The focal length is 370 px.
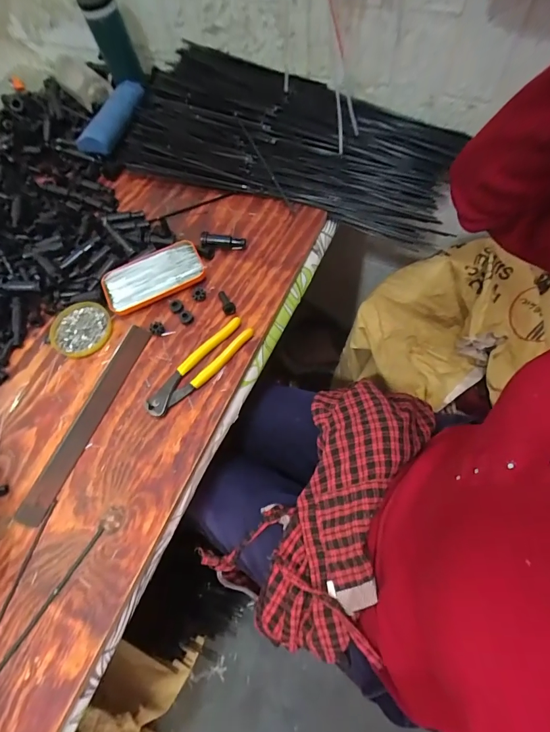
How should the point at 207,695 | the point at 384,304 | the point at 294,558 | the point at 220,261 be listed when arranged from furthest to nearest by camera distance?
the point at 207,695 → the point at 384,304 → the point at 220,261 → the point at 294,558

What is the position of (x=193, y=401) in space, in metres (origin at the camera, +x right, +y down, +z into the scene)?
(-0.103, 0.045, 0.474)

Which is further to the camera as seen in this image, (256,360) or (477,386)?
(477,386)

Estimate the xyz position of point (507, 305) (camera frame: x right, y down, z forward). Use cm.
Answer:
(46.2, -12.0, 74.3)

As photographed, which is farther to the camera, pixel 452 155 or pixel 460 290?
pixel 460 290

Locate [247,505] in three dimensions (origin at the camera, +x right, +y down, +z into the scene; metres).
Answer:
(-0.039, 0.202, 0.540)

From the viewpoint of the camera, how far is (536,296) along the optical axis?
0.725 metres

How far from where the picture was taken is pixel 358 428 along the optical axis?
0.489 meters

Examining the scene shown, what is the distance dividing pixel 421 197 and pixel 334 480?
1.517ft

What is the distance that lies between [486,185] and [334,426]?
33.6cm

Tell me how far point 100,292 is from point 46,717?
18.97 inches

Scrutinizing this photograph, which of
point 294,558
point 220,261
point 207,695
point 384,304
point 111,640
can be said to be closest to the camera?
point 111,640

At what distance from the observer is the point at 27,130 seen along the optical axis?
72.0 centimetres

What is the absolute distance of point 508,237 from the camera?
319 millimetres

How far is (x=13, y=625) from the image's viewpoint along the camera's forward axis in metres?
0.390

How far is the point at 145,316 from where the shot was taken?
0.540 m

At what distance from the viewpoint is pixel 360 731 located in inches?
34.73

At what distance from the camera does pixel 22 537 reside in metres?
0.427

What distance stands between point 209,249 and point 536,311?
631mm

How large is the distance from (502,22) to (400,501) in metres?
0.636

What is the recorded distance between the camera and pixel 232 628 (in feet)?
3.158

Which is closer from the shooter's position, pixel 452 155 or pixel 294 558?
pixel 294 558

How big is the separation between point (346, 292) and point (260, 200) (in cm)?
63.1
